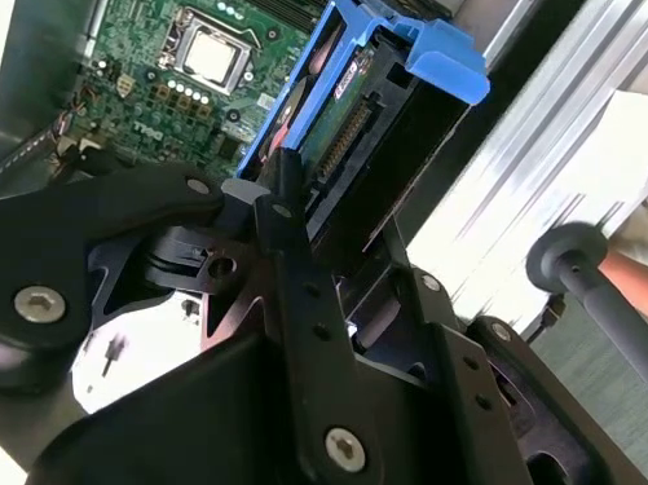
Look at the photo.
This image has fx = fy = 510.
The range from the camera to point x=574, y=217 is 52.3 centimeters.
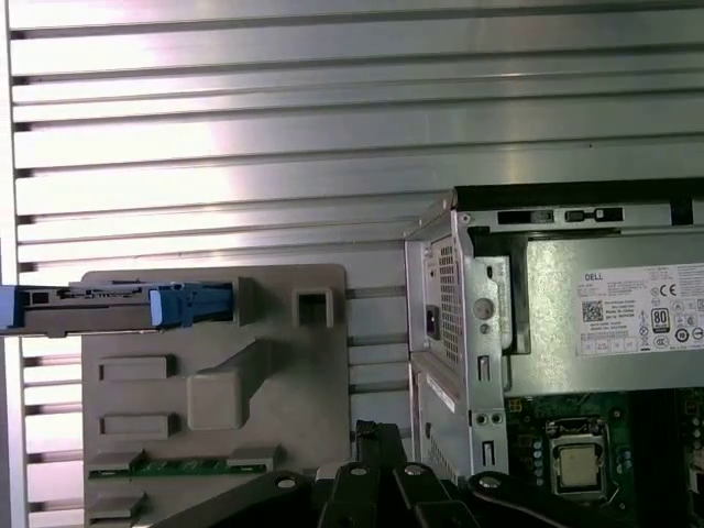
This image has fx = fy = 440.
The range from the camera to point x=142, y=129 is 36.8 centimeters.
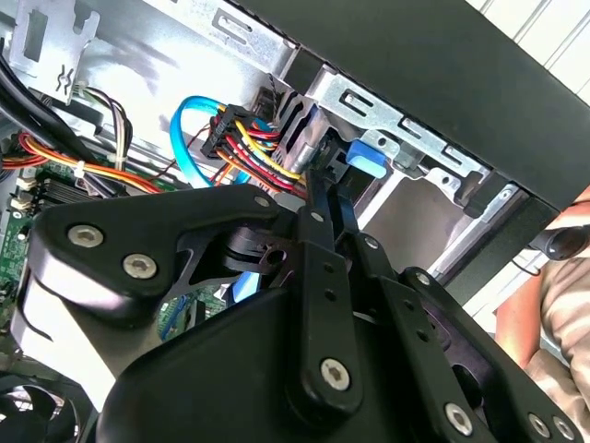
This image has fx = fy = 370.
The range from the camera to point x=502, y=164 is 14.0 centimeters.
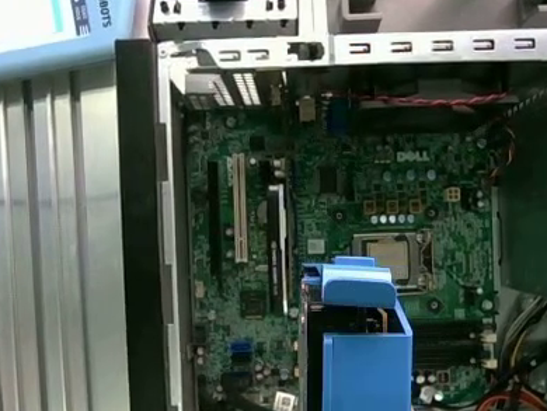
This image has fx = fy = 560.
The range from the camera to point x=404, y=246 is 43.7 centimeters.
